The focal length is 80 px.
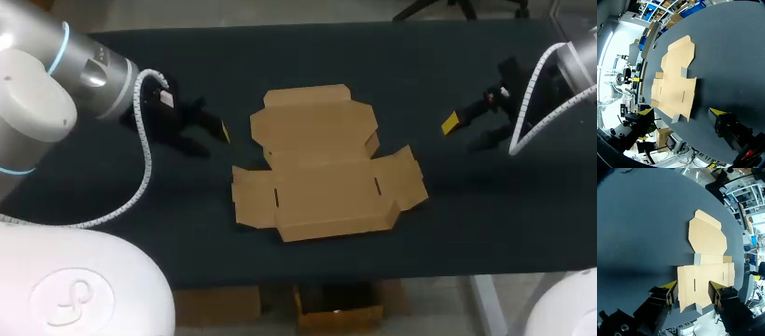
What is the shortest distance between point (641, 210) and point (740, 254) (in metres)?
0.72

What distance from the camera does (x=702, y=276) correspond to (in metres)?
0.27

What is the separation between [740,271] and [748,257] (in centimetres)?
350.6

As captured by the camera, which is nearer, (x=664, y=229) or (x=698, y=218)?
(x=664, y=229)

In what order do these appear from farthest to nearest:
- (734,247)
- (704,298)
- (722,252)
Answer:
(734,247), (722,252), (704,298)

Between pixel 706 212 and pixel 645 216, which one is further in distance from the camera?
pixel 706 212

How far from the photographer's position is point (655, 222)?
0.647 feet

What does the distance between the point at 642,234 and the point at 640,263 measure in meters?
0.07

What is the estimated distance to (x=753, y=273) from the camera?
0.32 m

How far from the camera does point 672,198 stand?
0.758 feet

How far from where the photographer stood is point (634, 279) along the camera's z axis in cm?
15.4

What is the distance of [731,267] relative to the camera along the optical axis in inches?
14.21

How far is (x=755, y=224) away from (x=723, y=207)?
14.049 ft

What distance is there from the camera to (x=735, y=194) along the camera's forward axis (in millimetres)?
1653

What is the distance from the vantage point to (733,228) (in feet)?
1.63

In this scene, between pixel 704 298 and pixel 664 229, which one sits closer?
pixel 664 229

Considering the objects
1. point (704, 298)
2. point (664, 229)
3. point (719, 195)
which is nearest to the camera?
point (664, 229)

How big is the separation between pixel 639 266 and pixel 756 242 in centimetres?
229.8

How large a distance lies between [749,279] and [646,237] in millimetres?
1374

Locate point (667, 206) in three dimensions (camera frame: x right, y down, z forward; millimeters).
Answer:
(-49, -150, 220)

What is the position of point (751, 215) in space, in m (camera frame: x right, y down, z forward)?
(3.097, -1.795, 2.102)

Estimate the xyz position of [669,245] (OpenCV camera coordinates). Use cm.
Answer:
(-3.3, -1.7, 21.3)

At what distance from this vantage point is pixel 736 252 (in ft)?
1.53
